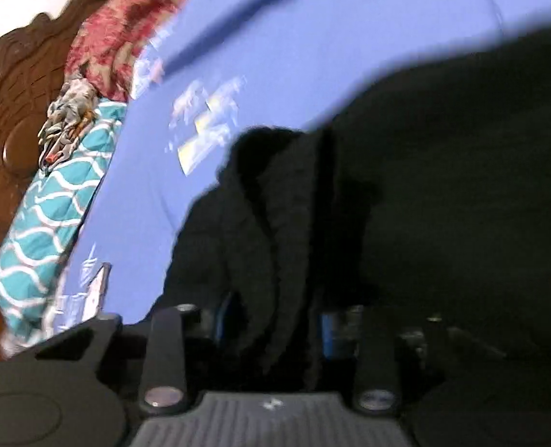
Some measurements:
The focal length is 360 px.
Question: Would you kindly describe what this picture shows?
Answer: A close-up view shows a black gripper at a bunched-up fold of dark cloth lying on a blue surface, with colourful patterned fabrics off to one side.

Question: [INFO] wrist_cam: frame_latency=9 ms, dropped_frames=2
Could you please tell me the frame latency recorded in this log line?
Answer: The recorded frame latency is 9 ms.

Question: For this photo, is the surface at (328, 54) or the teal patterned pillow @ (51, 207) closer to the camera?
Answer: surface at (328, 54)

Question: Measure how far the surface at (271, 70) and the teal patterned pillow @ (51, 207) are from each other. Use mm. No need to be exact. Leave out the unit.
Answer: 532

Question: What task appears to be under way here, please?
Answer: Handling or folding dark fabric

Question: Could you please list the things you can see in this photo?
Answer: I can see dark fabric, a blue surface with some pale patterned patches, a teal and white patterned item, some red patterned fabric, and black gripper parts.

